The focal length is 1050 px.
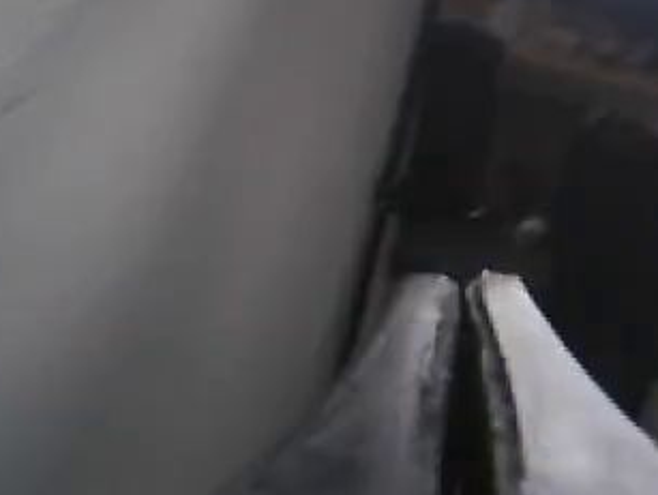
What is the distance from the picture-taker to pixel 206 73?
1.098 m

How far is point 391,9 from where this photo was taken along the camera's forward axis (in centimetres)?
129.1

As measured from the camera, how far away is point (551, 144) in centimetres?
175.6

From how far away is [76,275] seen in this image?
3.552 ft

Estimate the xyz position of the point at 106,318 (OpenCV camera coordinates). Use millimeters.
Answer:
(-220, 68, 1110)

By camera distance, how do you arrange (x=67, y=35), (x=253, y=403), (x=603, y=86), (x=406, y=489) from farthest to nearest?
(x=603, y=86), (x=253, y=403), (x=67, y=35), (x=406, y=489)

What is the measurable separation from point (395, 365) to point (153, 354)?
1.071 m

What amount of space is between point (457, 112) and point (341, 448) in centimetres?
156.5

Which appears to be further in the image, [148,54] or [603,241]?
[603,241]

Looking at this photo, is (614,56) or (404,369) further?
(614,56)

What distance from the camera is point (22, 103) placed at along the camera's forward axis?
3.293ft

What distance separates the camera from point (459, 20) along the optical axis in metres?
1.585

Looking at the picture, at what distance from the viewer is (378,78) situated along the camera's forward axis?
4.282 ft

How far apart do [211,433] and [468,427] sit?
111.9 cm

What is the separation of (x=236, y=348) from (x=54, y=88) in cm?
35.8

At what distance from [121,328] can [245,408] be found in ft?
0.602

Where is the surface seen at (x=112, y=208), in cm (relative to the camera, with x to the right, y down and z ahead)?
(-21.3, -4.0, 108.3)

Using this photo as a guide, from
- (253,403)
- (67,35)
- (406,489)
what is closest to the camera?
(406,489)

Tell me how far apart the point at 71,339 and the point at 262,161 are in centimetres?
27.1

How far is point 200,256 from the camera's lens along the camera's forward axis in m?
1.163

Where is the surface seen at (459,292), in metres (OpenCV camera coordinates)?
(0.014, 0.005, 0.111)

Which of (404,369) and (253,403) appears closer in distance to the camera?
(404,369)

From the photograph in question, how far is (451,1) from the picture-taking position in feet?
5.157
